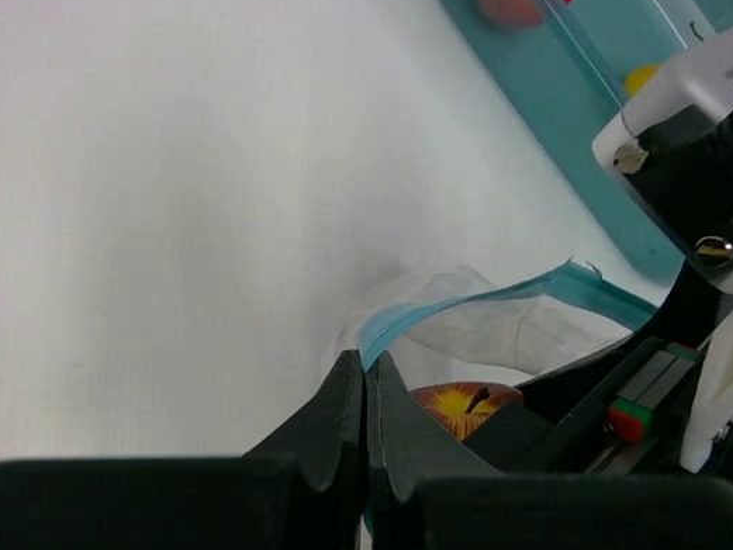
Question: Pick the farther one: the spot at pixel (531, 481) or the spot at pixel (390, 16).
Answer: the spot at pixel (390, 16)

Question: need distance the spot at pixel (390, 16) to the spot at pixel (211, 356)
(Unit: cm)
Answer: about 23.1 centimeters

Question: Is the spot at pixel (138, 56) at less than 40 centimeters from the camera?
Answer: yes

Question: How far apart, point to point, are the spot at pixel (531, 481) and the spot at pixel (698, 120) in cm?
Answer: about 8.0 centimeters

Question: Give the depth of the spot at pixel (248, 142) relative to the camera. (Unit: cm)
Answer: about 28.6 centimeters

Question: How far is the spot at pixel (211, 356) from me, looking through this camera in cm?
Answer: about 25.6 centimeters

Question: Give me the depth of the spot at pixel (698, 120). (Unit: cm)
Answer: about 8.9 centimeters

